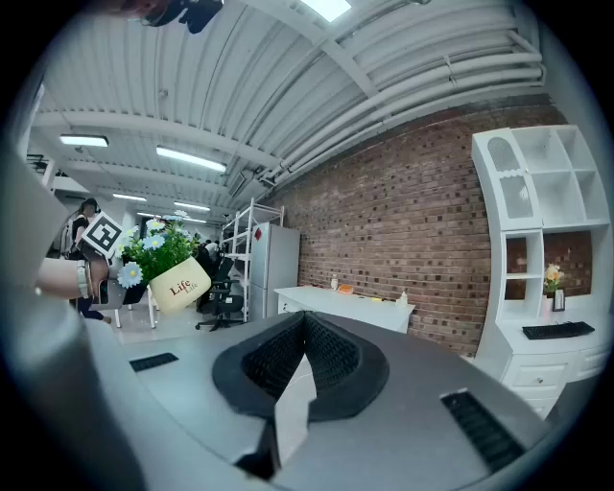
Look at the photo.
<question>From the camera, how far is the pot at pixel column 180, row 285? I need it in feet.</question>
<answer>Around 0.7 ft.</answer>
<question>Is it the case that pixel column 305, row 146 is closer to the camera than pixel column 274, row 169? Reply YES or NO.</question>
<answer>YES</answer>
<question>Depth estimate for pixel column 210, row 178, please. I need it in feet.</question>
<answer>Approximately 10.0 ft.</answer>
